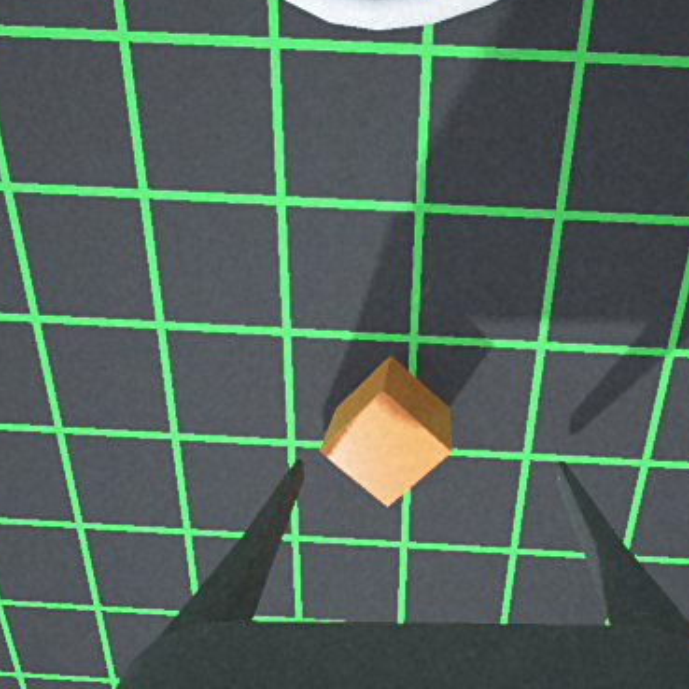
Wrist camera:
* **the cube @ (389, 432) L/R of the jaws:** Left.
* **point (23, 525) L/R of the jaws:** Left.
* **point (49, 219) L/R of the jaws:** Left.
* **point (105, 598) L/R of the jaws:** Left.
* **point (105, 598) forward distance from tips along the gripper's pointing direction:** 1 cm.
